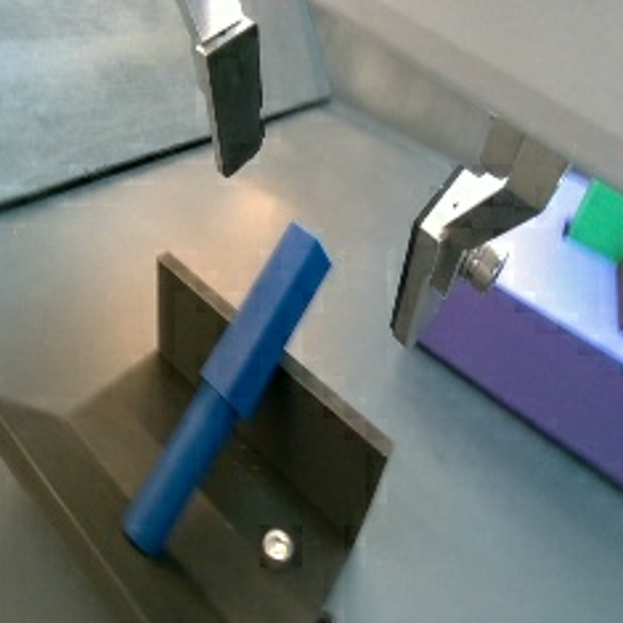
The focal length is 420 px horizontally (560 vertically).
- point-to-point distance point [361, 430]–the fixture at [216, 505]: 64mm
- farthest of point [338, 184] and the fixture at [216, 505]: point [338, 184]
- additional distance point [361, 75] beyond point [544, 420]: 302mm
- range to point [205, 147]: 391mm
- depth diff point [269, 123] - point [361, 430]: 321mm
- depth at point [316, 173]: 410mm
